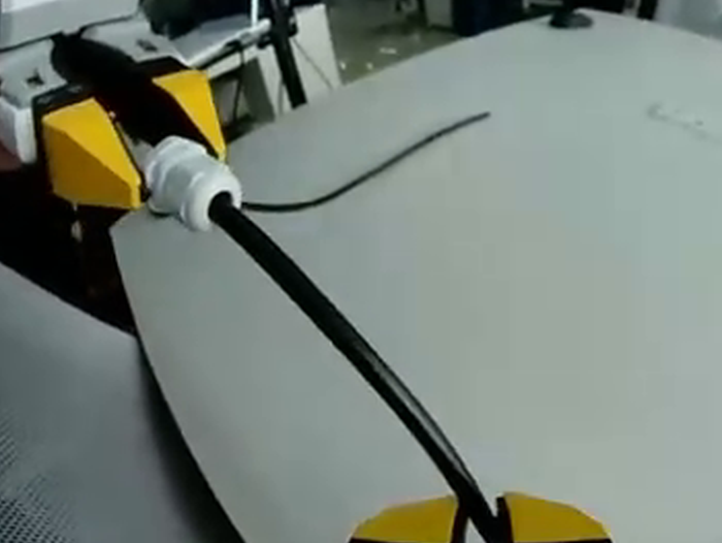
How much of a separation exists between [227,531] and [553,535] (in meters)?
0.213

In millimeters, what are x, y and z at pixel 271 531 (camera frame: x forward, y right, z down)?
(203, -56, 136)

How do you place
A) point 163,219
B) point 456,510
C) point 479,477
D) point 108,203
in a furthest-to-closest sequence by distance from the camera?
point 163,219 > point 479,477 > point 108,203 > point 456,510

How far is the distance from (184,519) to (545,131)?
483 millimetres

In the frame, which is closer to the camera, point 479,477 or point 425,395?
point 479,477

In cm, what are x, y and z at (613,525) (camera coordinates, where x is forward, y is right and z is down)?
(15.4, 11.2, 12.1)

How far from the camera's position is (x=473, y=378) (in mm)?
239

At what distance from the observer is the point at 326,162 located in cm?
48.7

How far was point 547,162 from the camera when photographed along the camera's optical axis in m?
0.384

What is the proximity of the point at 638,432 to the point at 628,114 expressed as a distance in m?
0.408

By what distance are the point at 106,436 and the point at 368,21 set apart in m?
4.877

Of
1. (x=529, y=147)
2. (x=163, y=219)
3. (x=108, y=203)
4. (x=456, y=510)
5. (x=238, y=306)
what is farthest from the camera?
(x=163, y=219)

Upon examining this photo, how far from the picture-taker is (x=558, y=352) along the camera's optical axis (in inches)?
9.24

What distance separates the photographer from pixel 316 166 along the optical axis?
0.486m

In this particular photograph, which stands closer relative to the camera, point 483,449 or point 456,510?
point 456,510

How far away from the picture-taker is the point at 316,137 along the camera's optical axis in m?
0.546

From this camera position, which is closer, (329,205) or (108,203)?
(108,203)

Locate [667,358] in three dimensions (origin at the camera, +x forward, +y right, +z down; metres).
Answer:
(0.206, 0.177, 0.051)

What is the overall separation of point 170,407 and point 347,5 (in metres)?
5.268

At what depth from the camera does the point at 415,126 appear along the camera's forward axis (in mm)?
503

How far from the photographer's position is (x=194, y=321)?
345 mm

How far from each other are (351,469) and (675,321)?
0.218m

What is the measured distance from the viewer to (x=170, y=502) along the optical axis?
23.0 centimetres
